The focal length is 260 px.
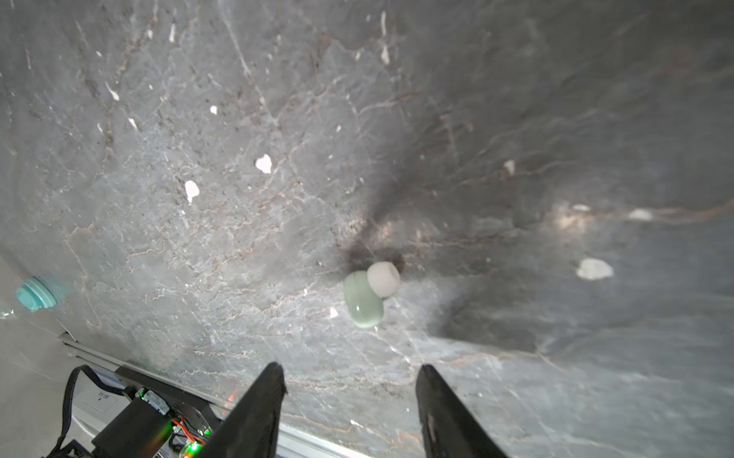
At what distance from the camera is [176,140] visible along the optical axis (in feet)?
0.381

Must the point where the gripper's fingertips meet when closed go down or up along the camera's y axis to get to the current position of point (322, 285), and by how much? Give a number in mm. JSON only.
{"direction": "up", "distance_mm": 26}

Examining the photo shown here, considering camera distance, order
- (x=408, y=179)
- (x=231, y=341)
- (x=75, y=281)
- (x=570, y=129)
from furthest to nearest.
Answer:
(x=75, y=281) > (x=231, y=341) > (x=408, y=179) > (x=570, y=129)

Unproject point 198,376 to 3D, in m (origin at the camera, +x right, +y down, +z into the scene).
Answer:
(-0.150, 0.134, 0.251)

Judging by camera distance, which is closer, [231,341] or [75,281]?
[231,341]

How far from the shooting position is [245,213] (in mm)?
120

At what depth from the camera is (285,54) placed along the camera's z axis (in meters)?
0.080

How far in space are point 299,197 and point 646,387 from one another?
13.2 cm

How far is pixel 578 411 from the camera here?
9.6cm

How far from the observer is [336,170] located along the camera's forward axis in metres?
0.091

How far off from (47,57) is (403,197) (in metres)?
0.184

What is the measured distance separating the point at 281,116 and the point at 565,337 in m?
0.119

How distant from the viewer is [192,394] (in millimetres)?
288

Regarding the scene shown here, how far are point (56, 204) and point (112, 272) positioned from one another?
2.45 inches

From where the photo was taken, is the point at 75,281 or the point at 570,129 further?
the point at 75,281

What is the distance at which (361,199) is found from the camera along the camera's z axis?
0.092 m

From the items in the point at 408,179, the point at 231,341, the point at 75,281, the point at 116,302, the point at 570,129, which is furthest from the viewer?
the point at 75,281

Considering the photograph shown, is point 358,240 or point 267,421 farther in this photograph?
point 358,240

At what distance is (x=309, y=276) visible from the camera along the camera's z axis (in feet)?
0.400

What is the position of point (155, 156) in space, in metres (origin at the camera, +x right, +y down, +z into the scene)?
(-0.096, -0.034, 0.127)

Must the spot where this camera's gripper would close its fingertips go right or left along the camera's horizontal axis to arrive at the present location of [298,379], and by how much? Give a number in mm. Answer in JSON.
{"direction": "left", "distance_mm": 34}

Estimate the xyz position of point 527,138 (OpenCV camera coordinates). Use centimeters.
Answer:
(4.5, -2.2, 6.6)

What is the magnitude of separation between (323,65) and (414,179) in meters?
0.043

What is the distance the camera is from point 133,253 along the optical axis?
0.607 feet

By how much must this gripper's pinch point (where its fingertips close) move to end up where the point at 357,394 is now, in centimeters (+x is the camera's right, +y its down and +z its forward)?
(0.4, 4.1, 5.7)

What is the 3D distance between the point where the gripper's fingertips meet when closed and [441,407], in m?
0.035

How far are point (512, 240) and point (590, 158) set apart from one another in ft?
0.088
